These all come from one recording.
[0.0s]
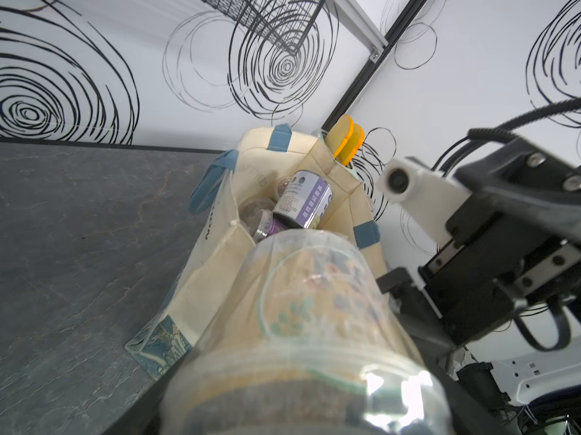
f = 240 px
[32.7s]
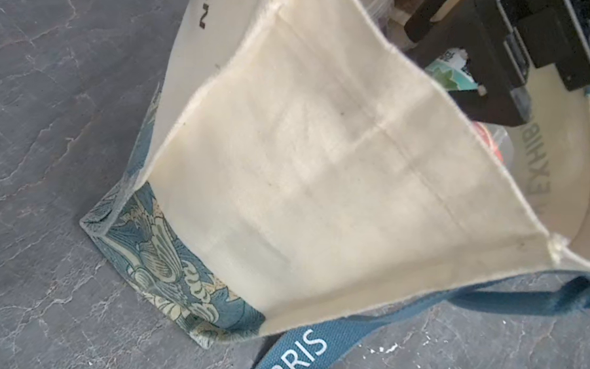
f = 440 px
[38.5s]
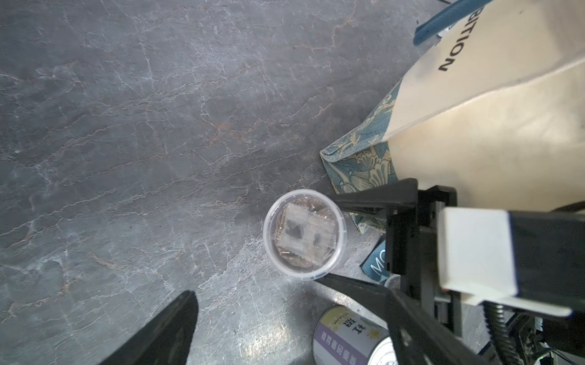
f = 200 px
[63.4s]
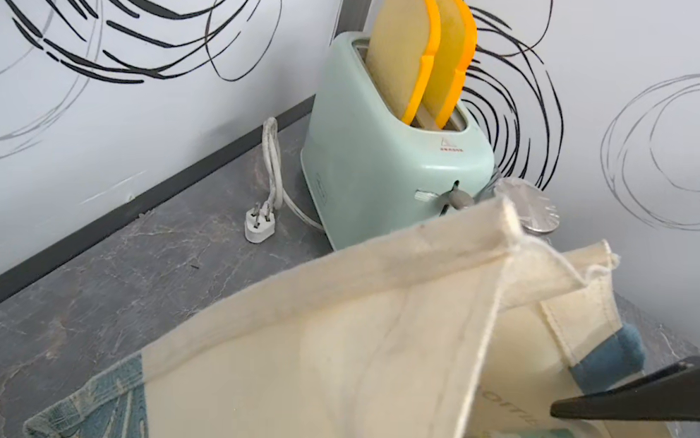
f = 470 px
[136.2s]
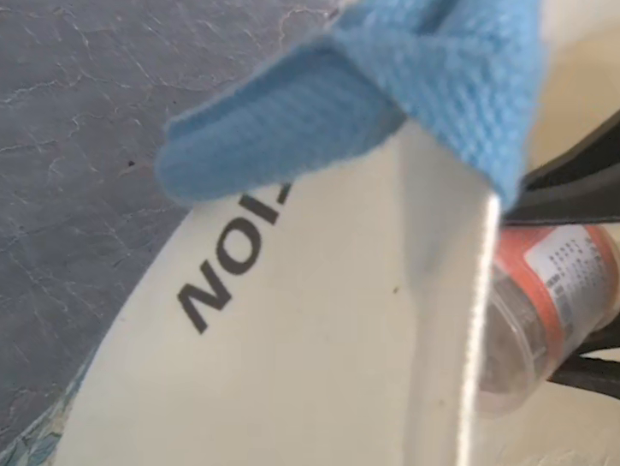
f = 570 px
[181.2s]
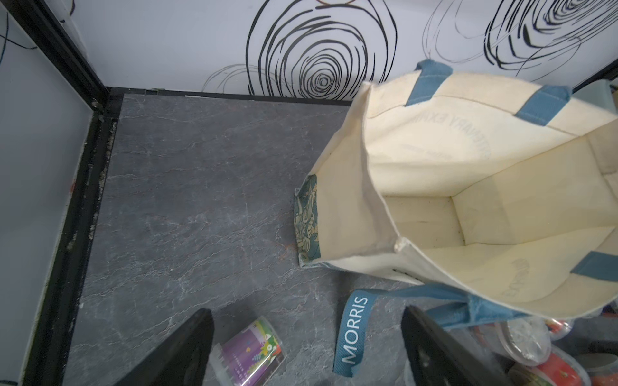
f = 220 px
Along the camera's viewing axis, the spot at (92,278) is 10.8 inches out.
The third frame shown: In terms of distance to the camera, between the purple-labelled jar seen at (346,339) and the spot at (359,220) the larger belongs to the spot at (359,220).
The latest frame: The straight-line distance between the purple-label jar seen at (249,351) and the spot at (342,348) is 5.3 inches.
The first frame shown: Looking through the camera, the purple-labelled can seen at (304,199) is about 14.4 inches away.
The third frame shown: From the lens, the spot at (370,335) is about 7.7 inches away.
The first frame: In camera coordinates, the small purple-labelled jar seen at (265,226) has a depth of 13.9 inches.
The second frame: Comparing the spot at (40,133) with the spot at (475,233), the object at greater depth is the spot at (40,133).
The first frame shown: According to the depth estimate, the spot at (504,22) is 23.5 inches from the camera.
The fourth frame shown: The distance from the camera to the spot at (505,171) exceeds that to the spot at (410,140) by 11.8 inches.
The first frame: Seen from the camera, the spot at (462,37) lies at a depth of 25.8 inches.
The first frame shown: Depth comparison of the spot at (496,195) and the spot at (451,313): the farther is the spot at (451,313).
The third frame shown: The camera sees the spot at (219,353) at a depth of 8.0 inches.
